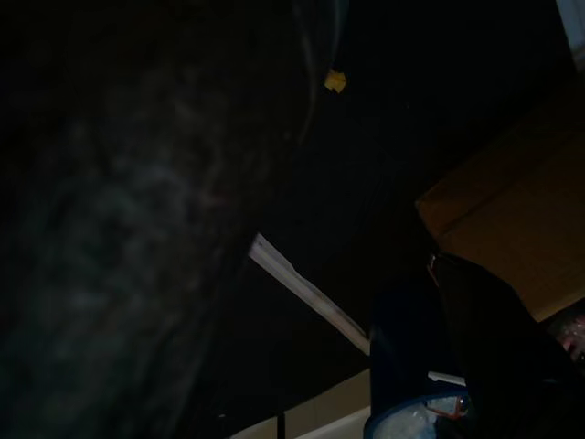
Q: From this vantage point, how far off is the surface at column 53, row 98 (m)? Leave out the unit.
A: 0.083
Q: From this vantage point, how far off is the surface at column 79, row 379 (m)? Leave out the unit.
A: 0.071
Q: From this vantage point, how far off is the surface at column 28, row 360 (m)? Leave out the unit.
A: 0.067
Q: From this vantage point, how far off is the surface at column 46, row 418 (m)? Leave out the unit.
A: 0.065
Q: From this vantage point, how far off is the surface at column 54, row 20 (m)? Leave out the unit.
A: 0.086
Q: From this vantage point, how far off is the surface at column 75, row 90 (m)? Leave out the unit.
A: 0.085
